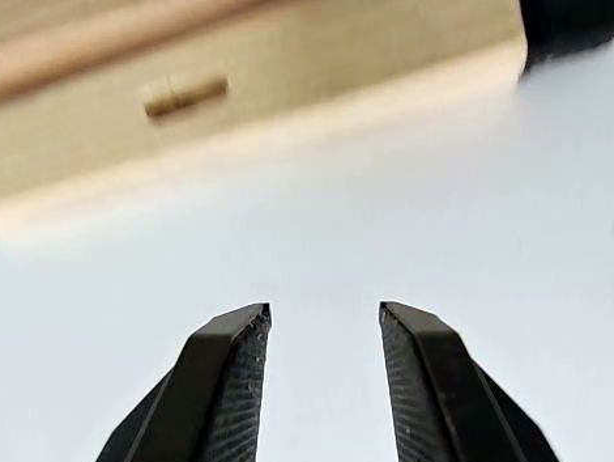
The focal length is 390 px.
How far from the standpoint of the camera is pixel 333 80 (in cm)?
14.9

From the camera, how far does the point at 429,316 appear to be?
0.258ft

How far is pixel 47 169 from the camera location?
0.555 feet

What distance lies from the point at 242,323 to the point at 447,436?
42 millimetres

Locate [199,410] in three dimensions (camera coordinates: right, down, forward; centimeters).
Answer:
(-1.7, 2.7, 5.8)

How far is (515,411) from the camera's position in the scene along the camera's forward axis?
0.190ft

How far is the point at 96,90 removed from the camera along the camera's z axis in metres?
0.170

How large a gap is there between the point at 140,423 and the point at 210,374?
0.012 meters

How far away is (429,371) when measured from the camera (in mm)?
63

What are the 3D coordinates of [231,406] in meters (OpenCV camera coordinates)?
(-0.013, 0.030, 0.065)

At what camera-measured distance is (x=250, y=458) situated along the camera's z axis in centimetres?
7.5

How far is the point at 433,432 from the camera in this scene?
2.24 inches

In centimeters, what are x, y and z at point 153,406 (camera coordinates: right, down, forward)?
(-2.4, 2.7, 5.9)

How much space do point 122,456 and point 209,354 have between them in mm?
20

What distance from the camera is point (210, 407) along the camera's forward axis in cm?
5.8
